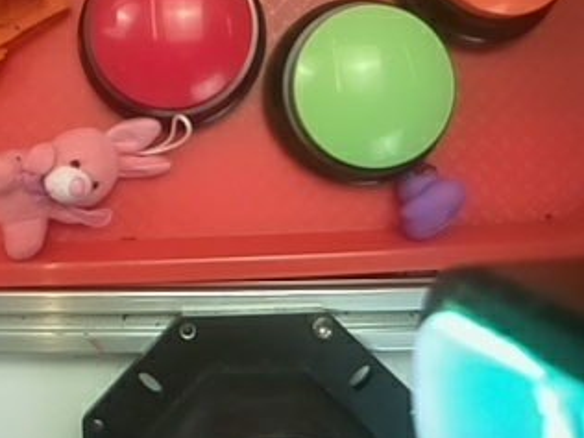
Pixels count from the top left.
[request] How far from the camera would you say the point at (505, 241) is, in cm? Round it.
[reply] I'd say 30 cm.
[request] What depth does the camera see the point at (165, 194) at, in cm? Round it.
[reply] 28 cm or so.
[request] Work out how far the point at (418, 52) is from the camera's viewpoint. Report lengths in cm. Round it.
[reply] I'd estimate 27 cm.
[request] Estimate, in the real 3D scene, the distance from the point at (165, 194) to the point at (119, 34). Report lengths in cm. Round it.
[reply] Looks like 8 cm.
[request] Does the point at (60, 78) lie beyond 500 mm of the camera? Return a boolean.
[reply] false
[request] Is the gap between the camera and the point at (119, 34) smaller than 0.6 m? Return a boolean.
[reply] true
